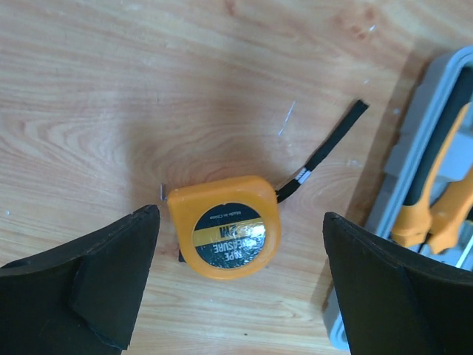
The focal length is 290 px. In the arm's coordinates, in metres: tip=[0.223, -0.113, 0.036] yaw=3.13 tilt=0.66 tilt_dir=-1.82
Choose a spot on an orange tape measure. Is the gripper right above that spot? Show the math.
Orange tape measure: at (225, 235)
Spot straight below the gripper: (237, 211)
Error right in the image: about -0.007 m
Error up in the image: about -0.015 m
Image right, in the arm's axes = (cos(yaw), sin(yaw)) = (cos(3.13), sin(3.13)) = (-1.000, 0.012)
Image up, in the arm's axes = (-sin(yaw), cos(yaw)) = (-0.012, -1.000)
Move = error right * image right + error up * image up = -0.007 * (-1.000, 0.012) + (-0.015) * (-0.012, -1.000) = (0.007, 0.015) m
Target = tip + move = (0.223, -0.113) + (0.007, 0.015) = (0.230, -0.098) m
Distance to move = sqrt(0.007^2 + 0.015^2) = 0.017 m
Lined up (within 0.02 m)? 0.017 < 0.02, so yes
